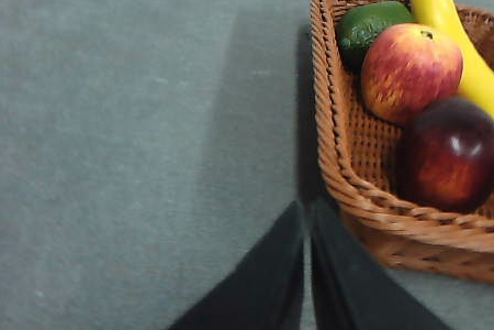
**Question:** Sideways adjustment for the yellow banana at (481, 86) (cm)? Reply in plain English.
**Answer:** The lateral offset of the yellow banana at (481, 86) from the gripper fingertips is 13 cm right.

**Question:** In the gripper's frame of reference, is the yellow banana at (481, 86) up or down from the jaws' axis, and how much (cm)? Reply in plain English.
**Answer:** For the arm to point straight at the yellow banana at (481, 86), its up/down shift in the tool frame is 5 cm down.

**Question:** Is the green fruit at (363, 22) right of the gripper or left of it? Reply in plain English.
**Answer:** To line up with the green fruit at (363, 22), the gripper must shift right.

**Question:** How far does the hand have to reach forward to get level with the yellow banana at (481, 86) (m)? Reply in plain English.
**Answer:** Depth-wise, along the approach, the yellow banana at (481, 86) lies in front of the fingers by 0.24 m.

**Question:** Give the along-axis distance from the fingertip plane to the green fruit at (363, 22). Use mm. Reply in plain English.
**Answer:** In the pointing direction, the distance still to close between the jaws and the green fruit at (363, 22) is 288 mm.

